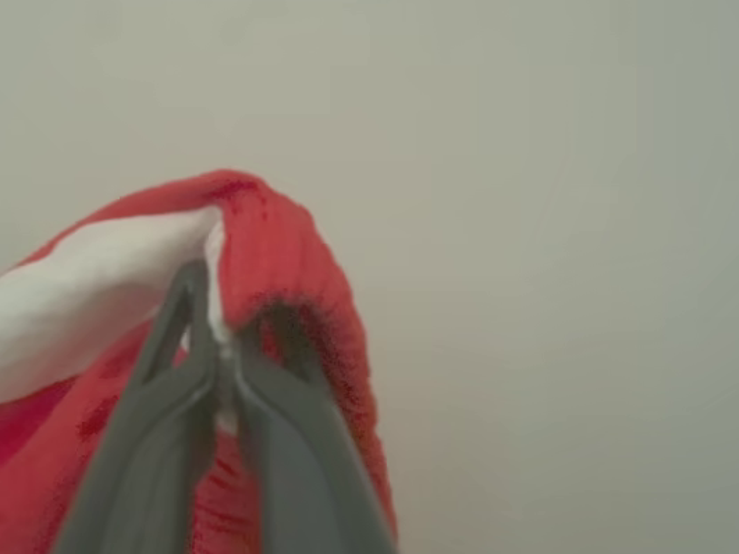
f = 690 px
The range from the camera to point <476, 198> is 13.0 in.
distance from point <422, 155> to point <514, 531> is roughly 7.7 in
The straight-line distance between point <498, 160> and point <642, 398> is 4.9 in.
